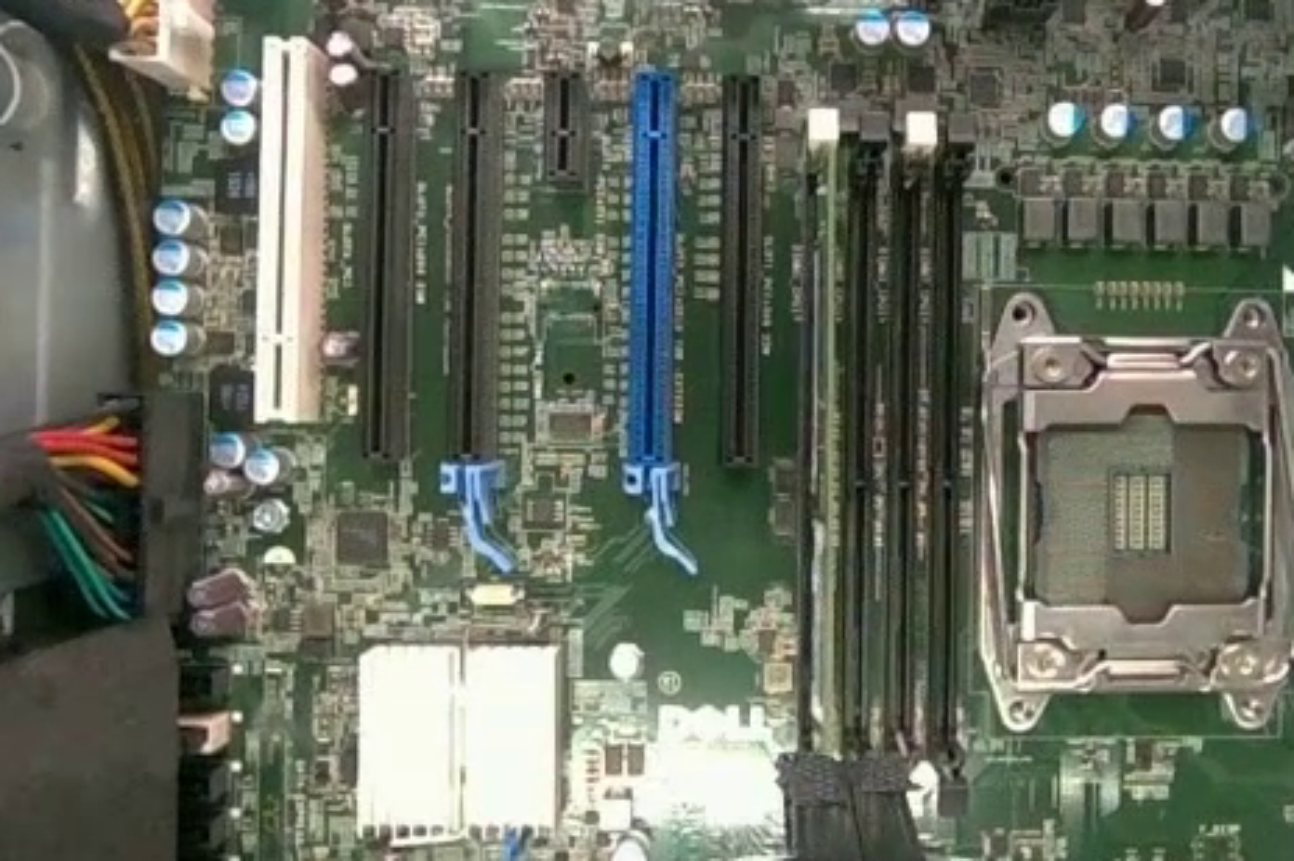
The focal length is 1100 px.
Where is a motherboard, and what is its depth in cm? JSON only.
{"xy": [829, 327], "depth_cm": 23.4}
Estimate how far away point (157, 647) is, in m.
0.224
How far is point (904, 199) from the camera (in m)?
0.260
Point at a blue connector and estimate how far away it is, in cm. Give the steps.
Pixel: (648, 461)
Opposite edges: (640, 73), (660, 549)
Size in the image = √((660 − 640)² + (549 − 73)²) = 476 px
Actual size ≈ 10.8 cm
Depth = focal length × actual size ÷ size in the image = 1100 × 10.8 ÷ 476 = 25.0 cm
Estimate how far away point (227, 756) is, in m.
0.255
